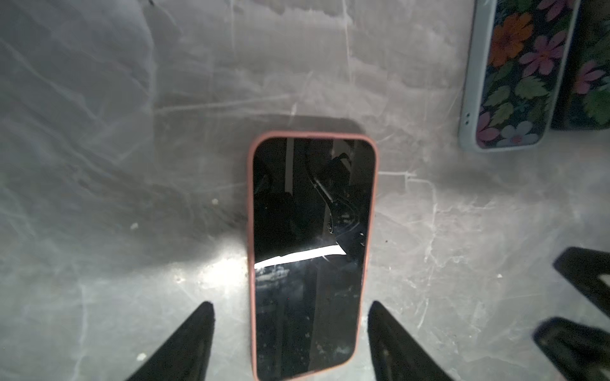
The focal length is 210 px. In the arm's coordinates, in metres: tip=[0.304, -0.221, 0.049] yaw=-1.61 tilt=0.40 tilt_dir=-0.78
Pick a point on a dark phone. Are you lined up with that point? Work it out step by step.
Dark phone: at (310, 247)
Where the gripper would land: (275, 275)
Gap right in the picture ≈ 0.021 m
Gap up in the picture ≈ 0.014 m
Picture right, in the arm's axes = (cos(yaw), sin(yaw)) = (cos(-1.61), sin(-1.61)) = (-0.039, -0.999)
Picture up, in the arm's axes = (-sin(yaw), cos(yaw)) = (0.999, -0.039)
Move = gap right × picture right + gap up × picture up = 0.021 × (-0.039, -0.999) + 0.014 × (0.999, -0.039) = (0.013, -0.022) m
Goal = tip + move = (0.304, -0.221) + (0.013, -0.022) = (0.317, -0.243) m
Length of the move = √(0.013² + (-0.022)²) = 0.026 m
Lined up (within 0.02 m)? 0.026 ≥ 0.02, so no
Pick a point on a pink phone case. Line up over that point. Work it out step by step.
Pink phone case: at (249, 231)
Where the gripper would land: (275, 275)
Gap right in the picture ≈ -0.014 m
Gap up in the picture ≈ 0.027 m
Picture right, in the arm's axes = (cos(yaw), sin(yaw)) = (cos(-1.61), sin(-1.61)) = (-0.039, -0.999)
Picture up, in the arm's axes = (-sin(yaw), cos(yaw)) = (0.999, -0.039)
Move = gap right × picture right + gap up × picture up = -0.014 × (-0.039, -0.999) + 0.027 × (0.999, -0.039) = (0.028, 0.013) m
Goal = tip + move = (0.304, -0.221) + (0.028, 0.013) = (0.332, -0.208) m
Length of the move = √(0.028² + 0.013²) = 0.031 m
Lined up before the move (within 0.02 m)? 0.031 ≥ 0.02, so no
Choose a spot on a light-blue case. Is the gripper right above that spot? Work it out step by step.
Light-blue case: at (508, 72)
Where the gripper would land: (275, 275)
Gap right in the picture ≈ 0.151 m
Gap up in the picture ≈ 0.113 m
Picture right, in the arm's axes = (cos(yaw), sin(yaw)) = (cos(-1.61), sin(-1.61)) = (-0.039, -0.999)
Picture up, in the arm's axes = (-sin(yaw), cos(yaw)) = (0.999, -0.039)
Move = gap right × picture right + gap up × picture up = 0.151 × (-0.039, -0.999) + 0.113 × (0.999, -0.039) = (0.107, -0.155) m
Goal = tip + move = (0.304, -0.221) + (0.107, -0.155) = (0.411, -0.376) m
Length of the move = √(0.107² + (-0.155)²) = 0.188 m
Lined up (within 0.02 m)? 0.188 ≥ 0.02, so no
